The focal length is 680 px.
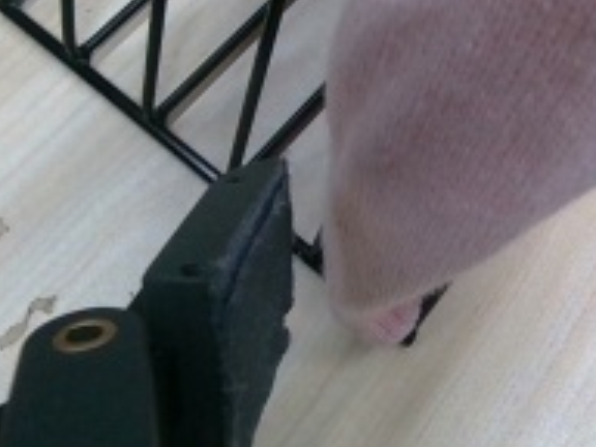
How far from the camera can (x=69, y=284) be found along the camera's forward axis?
0.655 feet

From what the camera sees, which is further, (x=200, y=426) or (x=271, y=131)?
(x=271, y=131)

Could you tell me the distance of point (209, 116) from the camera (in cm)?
20.8

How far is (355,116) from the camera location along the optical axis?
0.096 meters

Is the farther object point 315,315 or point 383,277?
point 315,315

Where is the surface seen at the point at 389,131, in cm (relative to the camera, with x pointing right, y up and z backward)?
(1.2, 1.2, -8.8)

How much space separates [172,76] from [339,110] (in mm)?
124

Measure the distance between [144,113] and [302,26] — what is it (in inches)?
2.18

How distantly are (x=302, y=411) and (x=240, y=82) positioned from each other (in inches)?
3.87

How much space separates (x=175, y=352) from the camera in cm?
7.6

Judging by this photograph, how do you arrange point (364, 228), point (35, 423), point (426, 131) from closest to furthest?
point (35, 423)
point (426, 131)
point (364, 228)

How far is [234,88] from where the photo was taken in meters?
0.210

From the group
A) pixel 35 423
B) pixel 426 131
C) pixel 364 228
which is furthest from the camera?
pixel 364 228

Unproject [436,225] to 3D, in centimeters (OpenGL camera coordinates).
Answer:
(2.0, 0.0, -9.6)

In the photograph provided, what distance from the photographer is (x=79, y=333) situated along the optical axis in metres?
0.075

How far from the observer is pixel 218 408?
0.254ft

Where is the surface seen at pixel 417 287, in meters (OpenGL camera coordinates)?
(0.020, -0.011, -0.114)

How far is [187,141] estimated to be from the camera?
0.678 ft

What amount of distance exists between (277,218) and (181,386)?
27 mm

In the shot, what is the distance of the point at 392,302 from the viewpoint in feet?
0.402

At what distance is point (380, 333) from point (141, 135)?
3.69 inches

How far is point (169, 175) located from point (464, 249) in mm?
125

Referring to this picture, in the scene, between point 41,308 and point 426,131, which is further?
point 41,308
